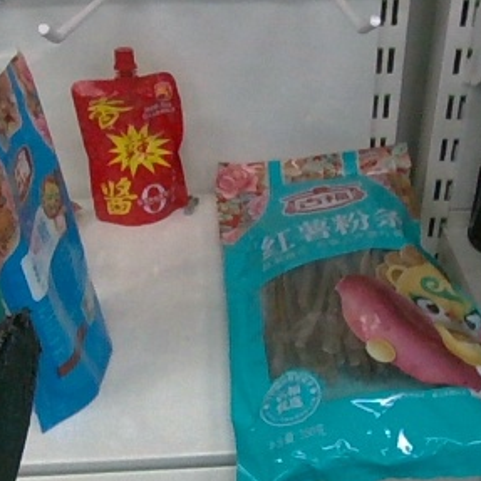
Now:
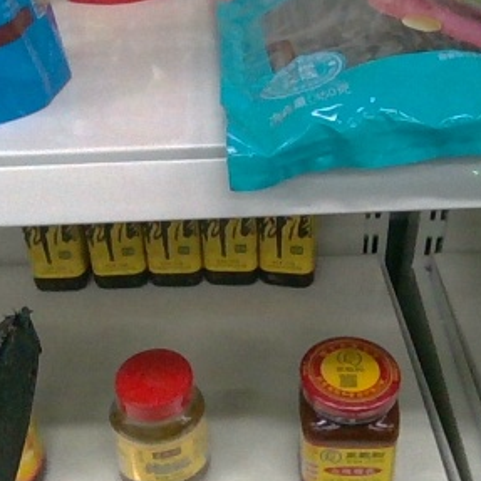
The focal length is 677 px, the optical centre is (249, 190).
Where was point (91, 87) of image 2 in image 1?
[129, 366]
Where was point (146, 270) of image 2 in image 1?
hidden
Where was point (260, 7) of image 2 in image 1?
[260, 270]
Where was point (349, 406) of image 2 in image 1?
out of view
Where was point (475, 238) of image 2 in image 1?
hidden
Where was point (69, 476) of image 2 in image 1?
out of view
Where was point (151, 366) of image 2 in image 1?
out of view
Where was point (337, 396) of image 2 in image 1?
out of view
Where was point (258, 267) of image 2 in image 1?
hidden
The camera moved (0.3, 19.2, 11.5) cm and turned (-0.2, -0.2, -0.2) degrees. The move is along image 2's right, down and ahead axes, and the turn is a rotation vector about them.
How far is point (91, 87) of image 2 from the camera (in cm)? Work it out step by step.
Match in image 1: (129, 366)
Lens distortion: small
Without the rotation = (129, 366) rotated by (0.2, 0.2, 0.2) degrees = (131, 363)
Shift in y = 363 − 87 = 276 px
Pixels from centre = 363 − 190 = 173 px
Depth = (focal length × move down − pixels from centre × move ahead) / shift = (677 × 19.2 − 173 × 11.5) / 276 = (12998.4 − 1989.5) / 276 = 11008.9 / 276 = 39.9 cm
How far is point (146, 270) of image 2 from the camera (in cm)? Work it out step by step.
Match in image 1: hidden, so can't triangulate
Depth by eye ≈ 73.2 cm
